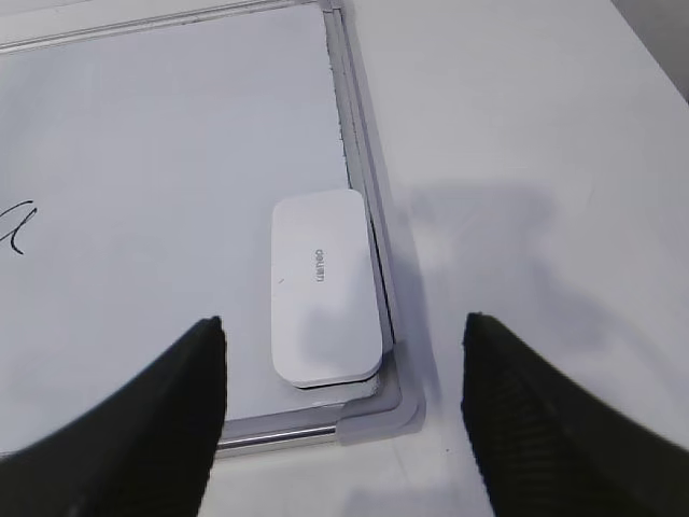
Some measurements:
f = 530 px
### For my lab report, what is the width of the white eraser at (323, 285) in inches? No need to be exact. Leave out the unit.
2

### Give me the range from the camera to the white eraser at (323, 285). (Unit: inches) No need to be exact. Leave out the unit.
12

